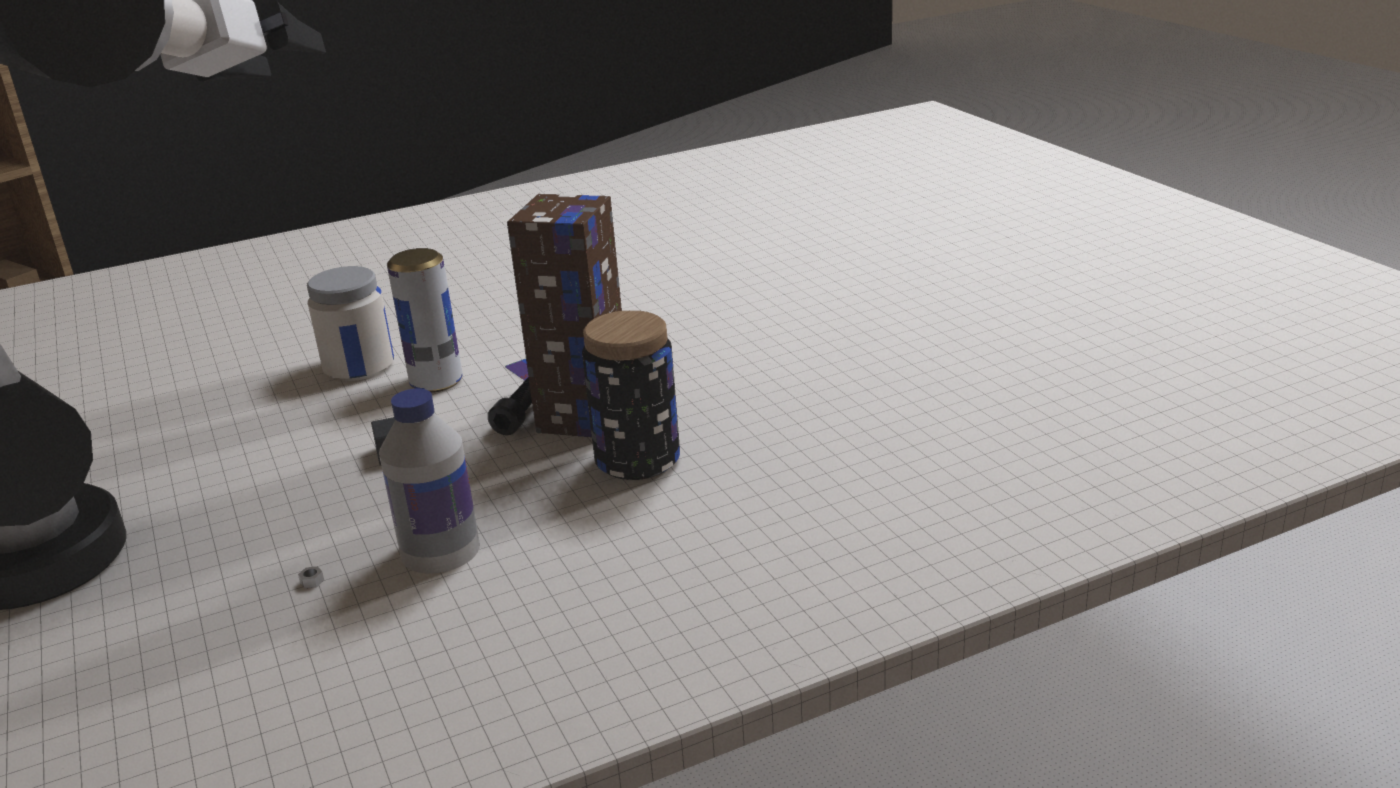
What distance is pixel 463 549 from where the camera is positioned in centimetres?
97.8

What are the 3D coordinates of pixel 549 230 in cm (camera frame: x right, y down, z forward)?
(-12.5, -13.6, 105.8)

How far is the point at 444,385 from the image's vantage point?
1.241 meters

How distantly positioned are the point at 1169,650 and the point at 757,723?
1.492m

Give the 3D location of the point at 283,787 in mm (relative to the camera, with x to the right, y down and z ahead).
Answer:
(-257, 243, 784)

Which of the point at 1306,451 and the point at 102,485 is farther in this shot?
the point at 102,485

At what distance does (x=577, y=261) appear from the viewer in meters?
1.065

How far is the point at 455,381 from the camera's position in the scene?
124.9cm

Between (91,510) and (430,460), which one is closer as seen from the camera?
(430,460)

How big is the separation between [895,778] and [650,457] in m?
1.032

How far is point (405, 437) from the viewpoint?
934 millimetres

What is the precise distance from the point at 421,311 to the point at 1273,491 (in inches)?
29.92

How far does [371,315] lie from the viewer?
125.5cm

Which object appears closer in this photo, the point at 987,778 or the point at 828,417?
the point at 828,417

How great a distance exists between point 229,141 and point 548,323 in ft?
9.996

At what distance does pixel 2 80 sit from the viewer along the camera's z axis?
7.652 ft

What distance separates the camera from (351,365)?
1.264 m
